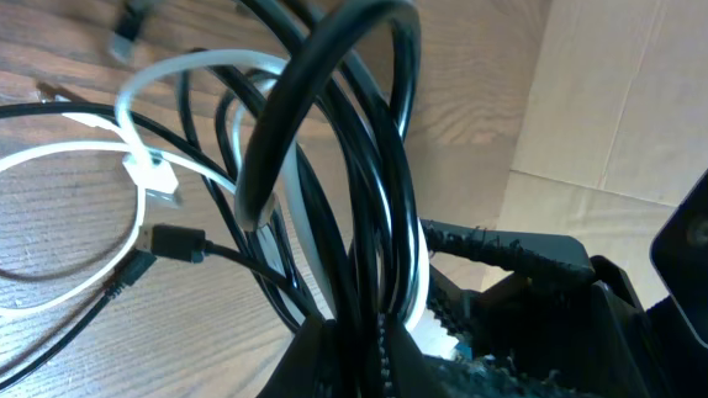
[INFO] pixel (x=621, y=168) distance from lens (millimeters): 739
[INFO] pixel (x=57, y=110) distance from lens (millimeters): 180
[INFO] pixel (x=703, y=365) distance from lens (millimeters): 123
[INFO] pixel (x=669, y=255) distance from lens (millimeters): 126
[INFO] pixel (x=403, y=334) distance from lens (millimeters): 81
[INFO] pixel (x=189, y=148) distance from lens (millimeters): 234
